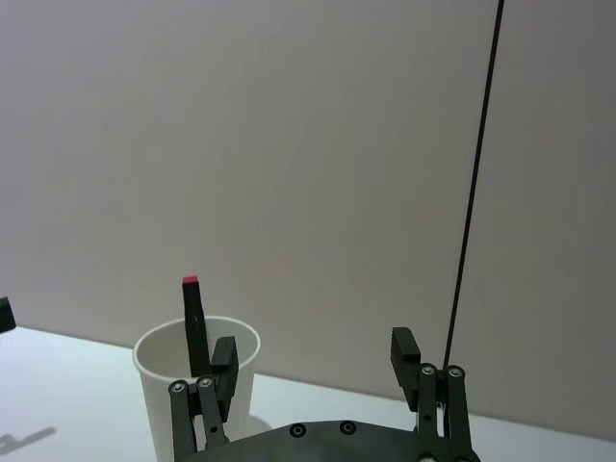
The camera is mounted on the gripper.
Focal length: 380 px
The table @ (58, 390) appears at a camera distance of 39.5 cm.
From the lens, the surface at (81, 21) is about 37.6 cm away.
The vector from the table @ (58, 390) to the surface at (19, 187) has a length of 24.2 cm.
The scene depth at the surface at (17, 29) is 39.1 cm.
The real-world distance between the surface at (32, 114) and the surface at (17, 29) is approximately 8.4 cm.
The photo places the surface at (19, 187) at a depth of 45.0 cm.
The surface at (32, 114) is at a depth of 41.8 cm.
